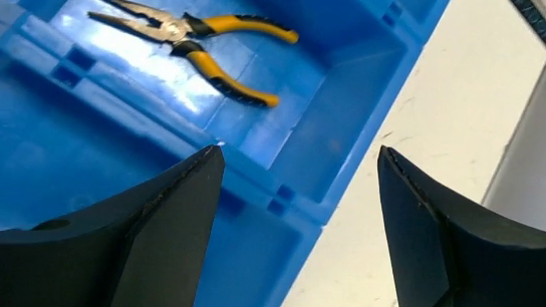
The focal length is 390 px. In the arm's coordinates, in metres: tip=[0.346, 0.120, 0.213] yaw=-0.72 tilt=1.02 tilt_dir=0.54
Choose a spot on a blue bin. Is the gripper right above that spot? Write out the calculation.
Blue bin: pixel (98, 110)
Going straight down, the gripper lands at: (237, 147)
Gap right in the picture ≈ -0.073 m
Gap up in the picture ≈ 0.020 m
Picture right, in the arm's axes = (cos(yaw), sin(yaw)) = (cos(-0.72), sin(-0.72)) = (0.752, -0.659)
Picture up, in the arm's axes = (-sin(yaw), cos(yaw)) = (0.659, 0.752)
Move = gap right * picture right + gap up * picture up = -0.073 * (0.752, -0.659) + 0.020 * (0.659, 0.752) = (-0.042, 0.063) m
Target = tip + move = (0.346, 0.120) + (-0.042, 0.063) = (0.304, 0.183) m
Length of the move = sqrt((-0.042)^2 + 0.063^2) = 0.076 m
Lined up (within 0.02 m)? 0.076 >= 0.02, so no
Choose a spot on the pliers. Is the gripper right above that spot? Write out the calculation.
Pliers: pixel (166, 28)
Going straight down, the gripper lands at: (237, 147)
Gap right in the picture ≈ -0.034 m
Gap up in the picture ≈ 0.089 m
Picture right, in the arm's axes = (cos(yaw), sin(yaw)) = (cos(-0.72), sin(-0.72)) = (0.752, -0.659)
Picture up, in the arm's axes = (-sin(yaw), cos(yaw)) = (0.659, 0.752)
Move = gap right * picture right + gap up * picture up = -0.034 * (0.752, -0.659) + 0.089 * (0.659, 0.752) = (0.033, 0.089) m
Target = tip + move = (0.346, 0.120) + (0.033, 0.089) = (0.379, 0.209) m
Length of the move = sqrt(0.033^2 + 0.089^2) = 0.095 m
Lined up (within 0.02 m)? 0.095 >= 0.02, so no
